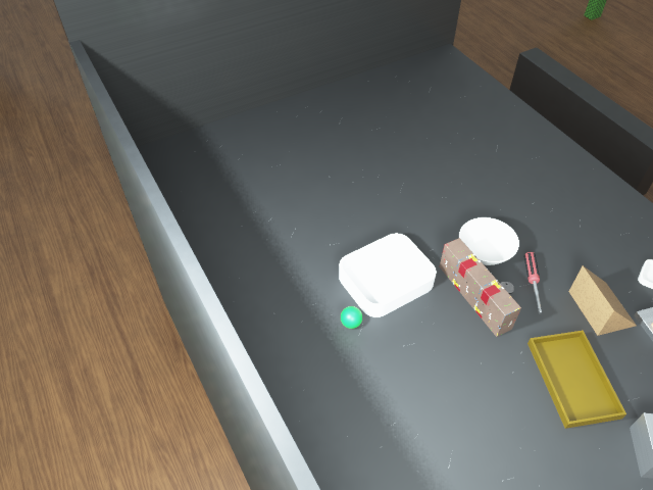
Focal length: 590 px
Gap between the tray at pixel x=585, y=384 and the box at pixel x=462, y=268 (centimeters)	3.7
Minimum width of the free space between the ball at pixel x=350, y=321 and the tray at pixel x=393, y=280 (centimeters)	1.5
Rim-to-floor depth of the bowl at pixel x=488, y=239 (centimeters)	3.3
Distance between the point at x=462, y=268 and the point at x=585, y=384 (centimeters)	28.5
